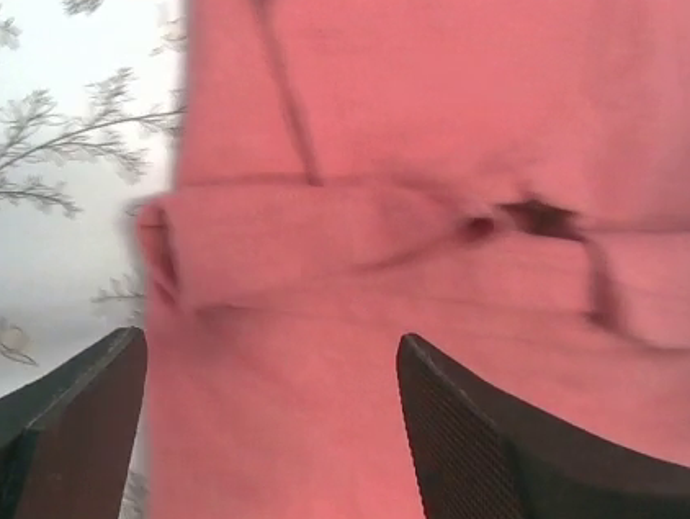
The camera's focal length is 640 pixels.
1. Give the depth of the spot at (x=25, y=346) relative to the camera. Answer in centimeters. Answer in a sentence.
The camera sees the spot at (x=25, y=346) at a depth of 18.6 cm.
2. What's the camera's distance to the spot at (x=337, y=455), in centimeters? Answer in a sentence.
The spot at (x=337, y=455) is at a depth of 23.1 cm.
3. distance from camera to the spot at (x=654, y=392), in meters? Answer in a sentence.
From the viewpoint of this photo, the spot at (x=654, y=392) is 0.287 m away.
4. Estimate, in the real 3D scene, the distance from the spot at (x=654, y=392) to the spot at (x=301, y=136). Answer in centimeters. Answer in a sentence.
In the real scene, the spot at (x=654, y=392) and the spot at (x=301, y=136) are separated by 19.0 cm, point to point.
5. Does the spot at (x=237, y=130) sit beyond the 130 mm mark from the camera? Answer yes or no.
Yes
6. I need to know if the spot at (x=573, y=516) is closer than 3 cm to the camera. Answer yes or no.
No
